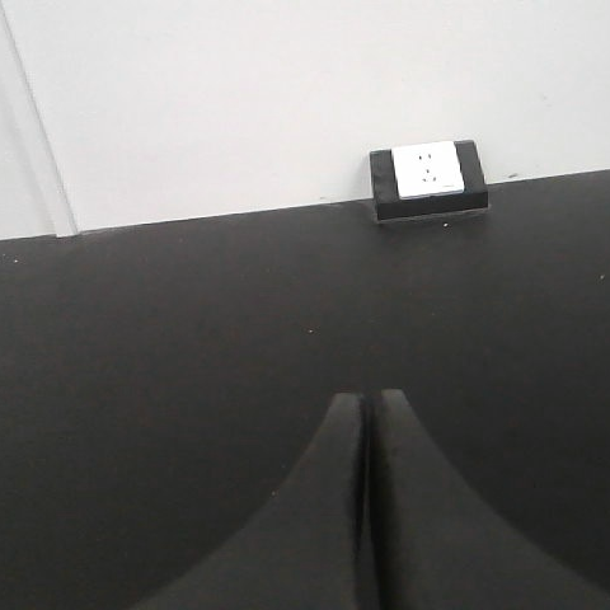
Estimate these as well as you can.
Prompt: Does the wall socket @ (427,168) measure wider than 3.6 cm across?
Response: Yes.

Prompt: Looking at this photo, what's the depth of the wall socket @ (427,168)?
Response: 82.4 cm or so.

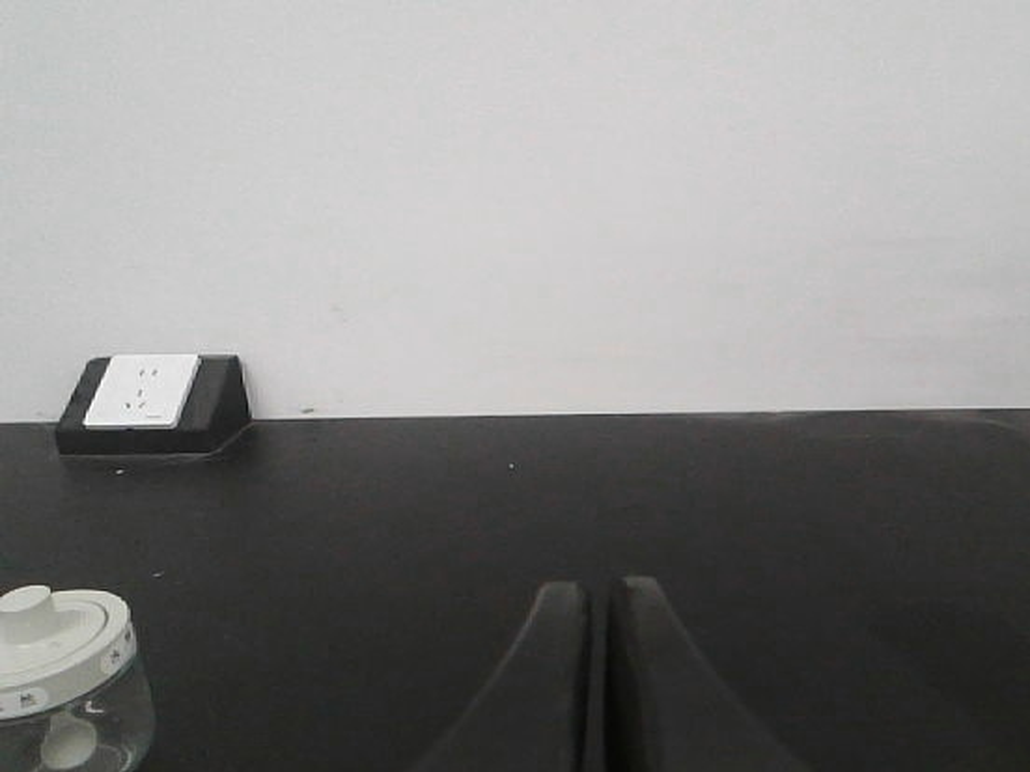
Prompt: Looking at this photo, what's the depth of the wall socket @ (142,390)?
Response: 86.8 cm or so.

